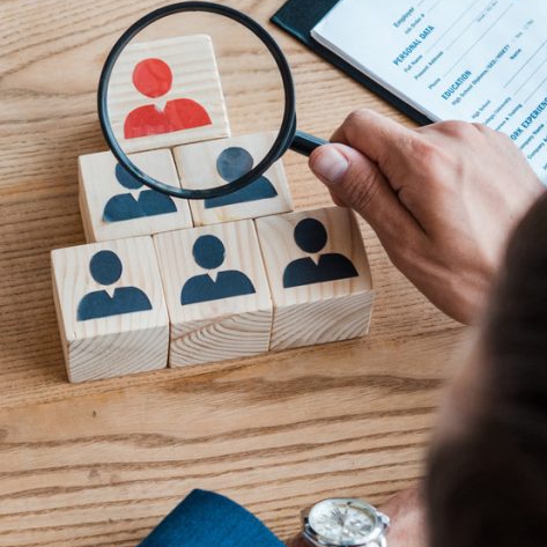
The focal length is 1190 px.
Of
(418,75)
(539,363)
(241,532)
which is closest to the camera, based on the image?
(539,363)

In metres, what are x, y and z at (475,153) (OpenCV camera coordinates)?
(0.16, -0.09, 0.94)

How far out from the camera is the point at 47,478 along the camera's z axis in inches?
34.4

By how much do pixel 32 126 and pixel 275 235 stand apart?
0.23 meters

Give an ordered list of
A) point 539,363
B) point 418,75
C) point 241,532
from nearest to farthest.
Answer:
point 539,363
point 241,532
point 418,75

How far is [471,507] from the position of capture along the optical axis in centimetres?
48

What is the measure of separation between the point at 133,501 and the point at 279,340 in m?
0.16

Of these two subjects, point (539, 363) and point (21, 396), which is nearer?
point (539, 363)

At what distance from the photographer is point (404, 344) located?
0.94 metres

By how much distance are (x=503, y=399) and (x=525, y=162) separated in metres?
0.51

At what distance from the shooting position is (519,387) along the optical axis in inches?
18.7

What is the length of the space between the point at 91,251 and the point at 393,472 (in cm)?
28

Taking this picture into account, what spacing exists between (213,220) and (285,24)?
21 centimetres

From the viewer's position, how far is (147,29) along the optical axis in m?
0.93

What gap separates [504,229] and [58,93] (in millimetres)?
379

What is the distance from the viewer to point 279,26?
1014mm

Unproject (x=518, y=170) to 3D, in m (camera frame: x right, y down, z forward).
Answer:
(0.19, -0.08, 0.95)

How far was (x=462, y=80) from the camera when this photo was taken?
3.31 ft

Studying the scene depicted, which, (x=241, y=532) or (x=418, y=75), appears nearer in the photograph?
(x=241, y=532)

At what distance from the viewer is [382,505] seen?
2.88 feet

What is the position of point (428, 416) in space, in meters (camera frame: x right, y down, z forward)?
(0.12, 0.11, 0.92)

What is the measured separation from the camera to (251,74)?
0.96 metres
